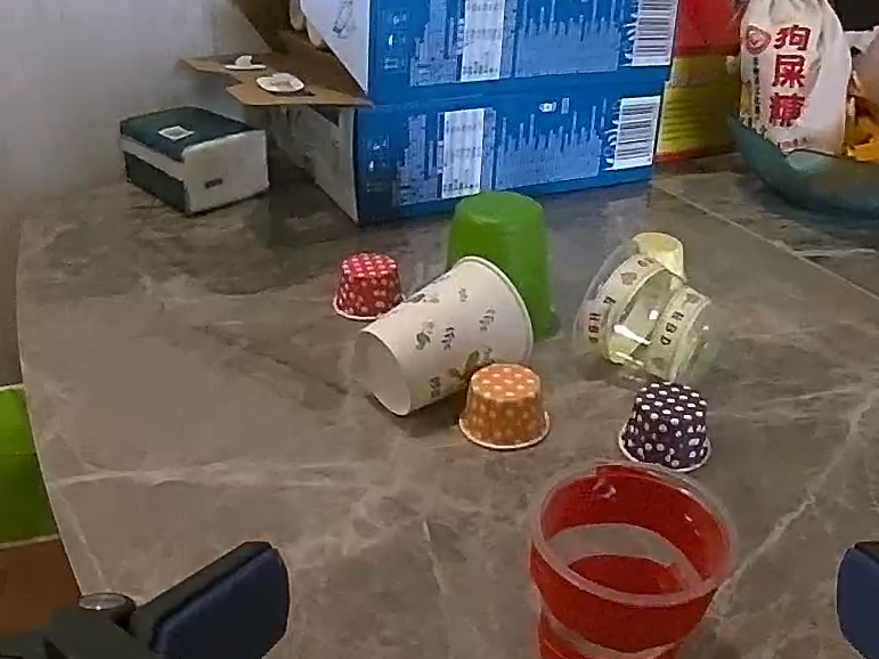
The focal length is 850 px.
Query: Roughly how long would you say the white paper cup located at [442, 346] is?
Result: about 0.100 m
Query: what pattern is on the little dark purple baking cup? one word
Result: dots
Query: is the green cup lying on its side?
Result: no, the green cup is standing upside down.
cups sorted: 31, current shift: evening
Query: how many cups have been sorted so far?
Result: 31 cups
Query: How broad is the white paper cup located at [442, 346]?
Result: about 0.056 m
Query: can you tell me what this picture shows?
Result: a grey marble-look table with various cups and small baking cups on it, blue boxes stacked at the back, and dark gripper fingers at the bottom edges.
